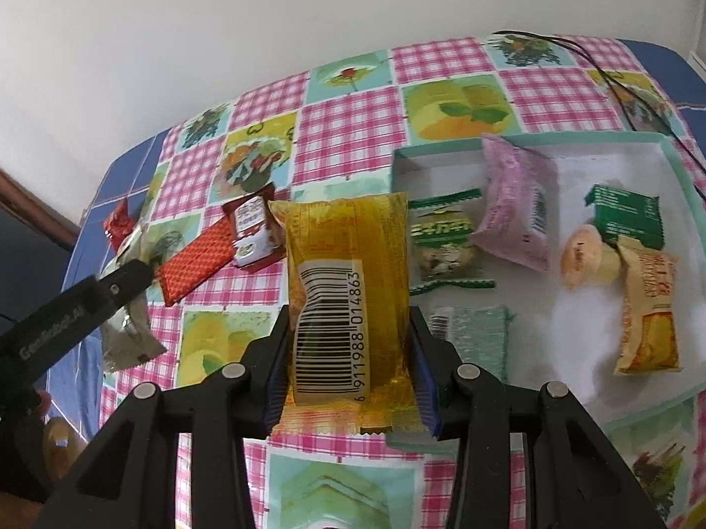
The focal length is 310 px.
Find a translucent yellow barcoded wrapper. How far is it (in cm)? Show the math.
Position in the image: (348, 273)
Edge pixels: (291, 316), (407, 311)
Size in pixels = sqrt((407 - 291)^2 + (316 - 311)^2) = 116 px
True size: about 4.0 cm
Depth = focal length * true size / size in pixels = 310 * 4.0 / 116 = 10.7 cm
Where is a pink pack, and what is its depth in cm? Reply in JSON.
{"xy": [511, 230], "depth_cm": 18.2}
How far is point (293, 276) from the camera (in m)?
0.104
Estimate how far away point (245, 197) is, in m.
0.297
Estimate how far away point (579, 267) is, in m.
0.164
